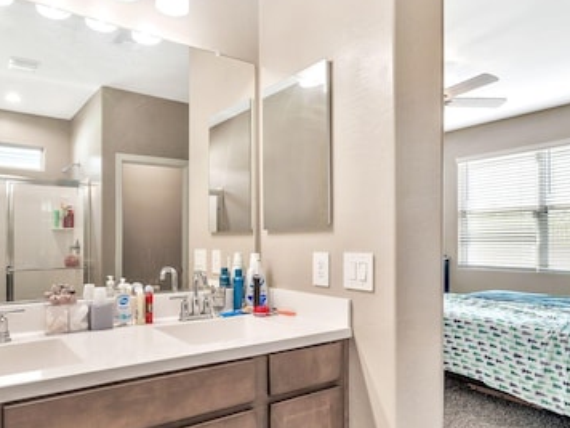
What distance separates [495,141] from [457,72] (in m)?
1.93

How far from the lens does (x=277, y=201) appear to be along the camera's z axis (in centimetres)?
192

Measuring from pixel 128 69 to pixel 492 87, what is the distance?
156 inches

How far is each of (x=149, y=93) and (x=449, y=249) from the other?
16.9 feet

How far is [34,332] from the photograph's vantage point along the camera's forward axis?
1.34 meters

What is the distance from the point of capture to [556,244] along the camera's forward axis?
515cm

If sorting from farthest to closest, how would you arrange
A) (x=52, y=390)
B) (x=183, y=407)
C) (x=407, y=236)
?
(x=407, y=236) → (x=183, y=407) → (x=52, y=390)

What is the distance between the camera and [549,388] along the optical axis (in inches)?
112

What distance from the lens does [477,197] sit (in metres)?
5.83

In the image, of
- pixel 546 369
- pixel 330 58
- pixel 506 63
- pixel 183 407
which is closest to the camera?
pixel 183 407

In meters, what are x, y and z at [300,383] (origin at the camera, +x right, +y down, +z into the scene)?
(0.04, 0.58, 1.41)

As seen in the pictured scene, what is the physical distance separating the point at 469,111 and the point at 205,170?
418 cm

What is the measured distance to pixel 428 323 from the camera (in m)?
1.48

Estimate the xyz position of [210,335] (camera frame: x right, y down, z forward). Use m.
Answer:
(-0.31, 0.49, 1.62)

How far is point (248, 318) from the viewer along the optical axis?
1754mm

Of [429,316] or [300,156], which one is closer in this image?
[429,316]

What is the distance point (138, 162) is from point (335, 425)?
4.23 feet

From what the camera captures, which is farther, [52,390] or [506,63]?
[506,63]

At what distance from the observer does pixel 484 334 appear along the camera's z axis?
10.8 ft

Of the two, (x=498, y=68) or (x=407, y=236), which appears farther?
(x=498, y=68)

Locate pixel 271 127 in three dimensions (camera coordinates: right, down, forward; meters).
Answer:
(-0.08, -0.39, 1.98)

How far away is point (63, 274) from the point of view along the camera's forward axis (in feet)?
4.78

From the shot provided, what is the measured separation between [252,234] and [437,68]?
1.01 meters
